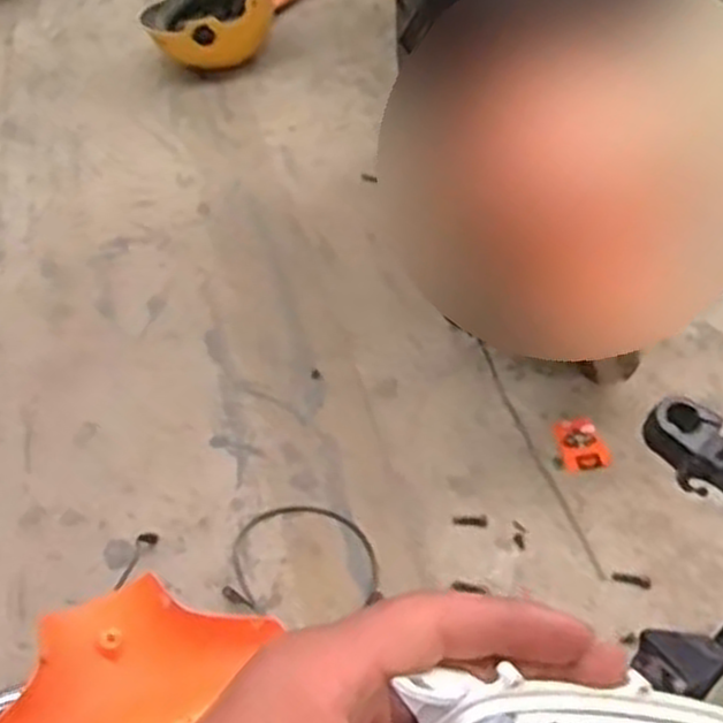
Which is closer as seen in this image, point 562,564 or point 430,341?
point 562,564

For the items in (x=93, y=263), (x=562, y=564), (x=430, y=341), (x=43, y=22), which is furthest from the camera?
(x=43, y=22)

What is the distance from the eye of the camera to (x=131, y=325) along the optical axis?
128.5cm

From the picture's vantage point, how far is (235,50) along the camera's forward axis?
1.79 metres

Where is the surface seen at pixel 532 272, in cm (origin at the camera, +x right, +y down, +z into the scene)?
(24.5, -12.9, 134.1)

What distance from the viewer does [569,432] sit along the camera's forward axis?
1.11 m

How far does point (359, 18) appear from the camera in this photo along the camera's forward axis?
196.9cm

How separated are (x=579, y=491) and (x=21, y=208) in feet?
3.33

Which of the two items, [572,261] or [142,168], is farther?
[142,168]

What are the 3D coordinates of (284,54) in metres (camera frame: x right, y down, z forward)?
(-0.157, -0.629, 1.862)

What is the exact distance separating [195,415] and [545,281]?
1.765ft

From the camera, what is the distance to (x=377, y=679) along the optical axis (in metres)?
0.25

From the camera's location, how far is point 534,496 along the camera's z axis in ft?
3.47

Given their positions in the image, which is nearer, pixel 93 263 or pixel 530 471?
pixel 530 471

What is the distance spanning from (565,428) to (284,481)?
0.34 m

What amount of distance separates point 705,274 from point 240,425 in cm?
64.7

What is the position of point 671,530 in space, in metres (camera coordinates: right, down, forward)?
(0.329, 0.179, 1.011)

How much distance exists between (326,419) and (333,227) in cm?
38.3

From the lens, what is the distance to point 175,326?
128.3 centimetres

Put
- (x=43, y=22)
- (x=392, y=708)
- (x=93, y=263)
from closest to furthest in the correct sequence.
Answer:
(x=392, y=708), (x=93, y=263), (x=43, y=22)

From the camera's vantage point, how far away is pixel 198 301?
52.04 inches

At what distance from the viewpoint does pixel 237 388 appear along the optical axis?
1.18 metres

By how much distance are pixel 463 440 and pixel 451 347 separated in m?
0.15
